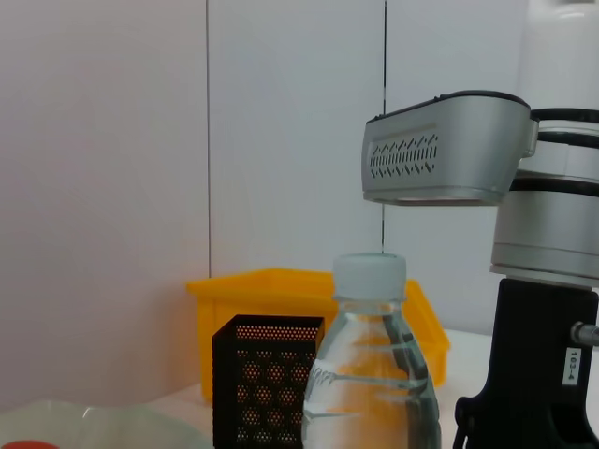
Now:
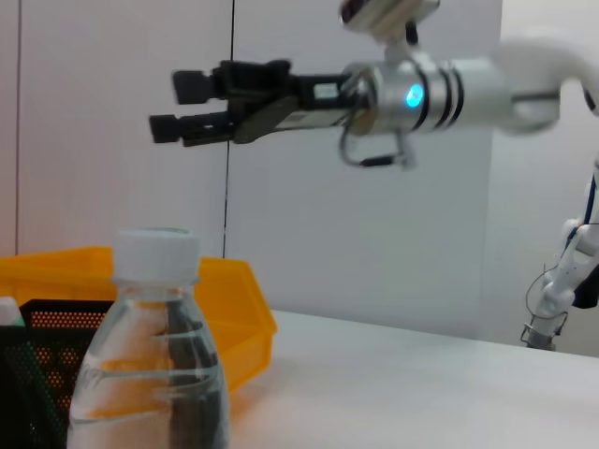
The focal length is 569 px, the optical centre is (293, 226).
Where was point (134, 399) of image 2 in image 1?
[361, 400]
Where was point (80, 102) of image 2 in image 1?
[257, 139]
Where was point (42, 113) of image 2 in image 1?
[227, 152]
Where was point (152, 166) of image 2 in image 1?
[316, 192]
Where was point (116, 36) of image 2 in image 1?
[284, 77]
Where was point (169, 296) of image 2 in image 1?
[383, 311]
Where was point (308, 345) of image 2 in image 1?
[478, 363]
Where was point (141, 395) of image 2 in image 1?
[367, 396]
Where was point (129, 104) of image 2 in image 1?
[296, 136]
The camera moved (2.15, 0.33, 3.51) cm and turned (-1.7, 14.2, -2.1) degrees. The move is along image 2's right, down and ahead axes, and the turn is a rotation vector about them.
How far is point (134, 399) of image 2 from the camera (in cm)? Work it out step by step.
Same point in image 1: (361, 400)
Lens distortion: small
Without the rotation = (361, 400) rotated by (1.7, -14.2, 2.1) degrees = (213, 382)
Parallax in x = 213 − 134 = 79 px
Pixels from centre = 213 − 293 = -80 px
Depth = (focal length × move right − pixels from centre × move ahead) ÷ parallax = (569 × 2.15 − (-80) × 3.51) ÷ 79 = (1223.35 − (-280.8)) ÷ 79 = 1504.15 ÷ 79 = 19.0 cm
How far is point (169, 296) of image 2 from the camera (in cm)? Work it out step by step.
Same point in image 1: (383, 311)
Lens distortion: small
Without the rotation = (383, 311) rotated by (1.7, -14.2, 2.1) degrees = (238, 294)
Parallax in x = 238 − 169 = 69 px
Pixels from centre = 238 − 293 = -55 px
Depth = (focal length × move right − pixels from centre × move ahead) ÷ parallax = (569 × 2.15 − (-55) × 3.51) ÷ 69 = (1223.35 − (-193.05)) ÷ 69 = 1416.4 ÷ 69 = 20.5 cm
